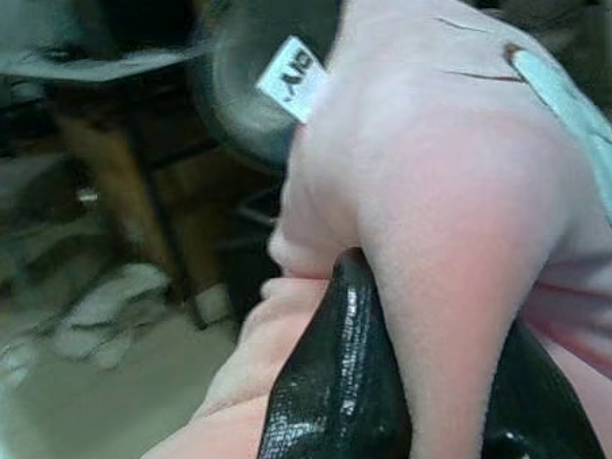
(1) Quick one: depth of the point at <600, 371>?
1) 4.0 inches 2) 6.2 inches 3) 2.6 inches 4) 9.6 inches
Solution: 1) 4.0 inches
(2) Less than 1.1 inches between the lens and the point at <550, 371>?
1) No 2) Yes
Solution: 1) No
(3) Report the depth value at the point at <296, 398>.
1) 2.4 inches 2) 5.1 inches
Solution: 1) 2.4 inches
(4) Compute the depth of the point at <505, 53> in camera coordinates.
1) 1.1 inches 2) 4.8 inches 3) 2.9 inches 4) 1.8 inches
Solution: 2) 4.8 inches
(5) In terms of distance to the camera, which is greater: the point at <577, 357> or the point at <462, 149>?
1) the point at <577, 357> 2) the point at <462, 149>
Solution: 1) the point at <577, 357>
